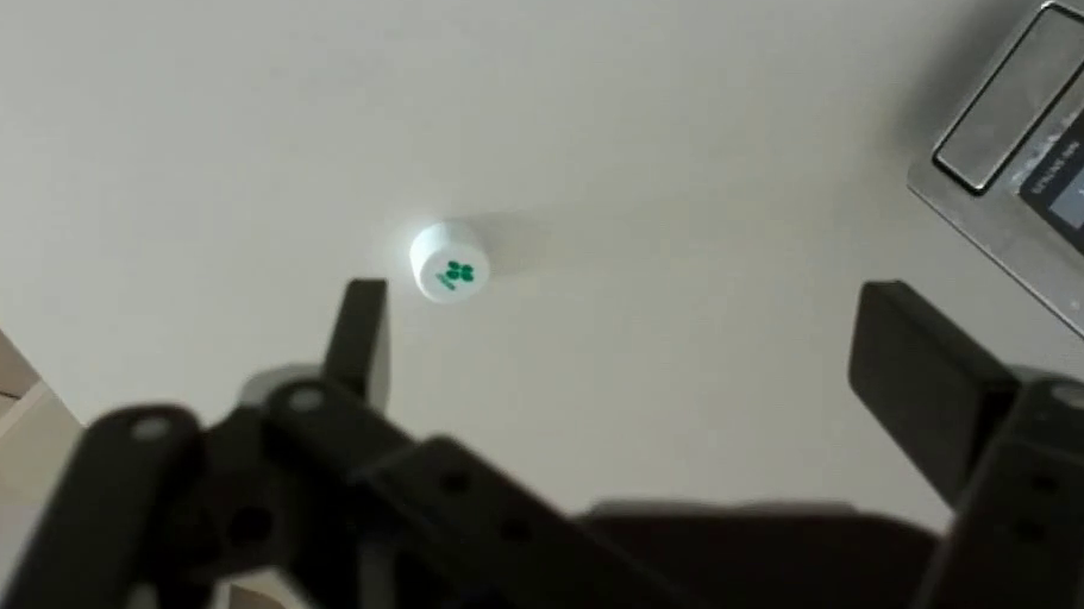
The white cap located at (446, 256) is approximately 3 centimetres in width.
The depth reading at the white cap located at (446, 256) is 34 centimetres.
